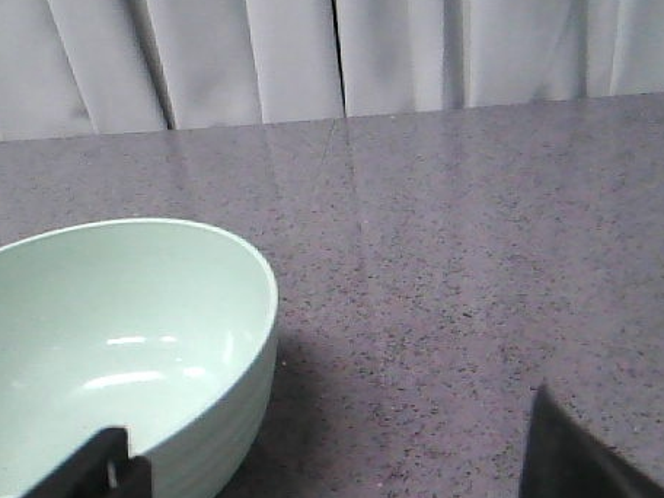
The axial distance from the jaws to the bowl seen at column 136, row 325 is 11.0 in.
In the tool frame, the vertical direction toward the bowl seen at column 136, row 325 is down.
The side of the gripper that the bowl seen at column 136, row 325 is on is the left.
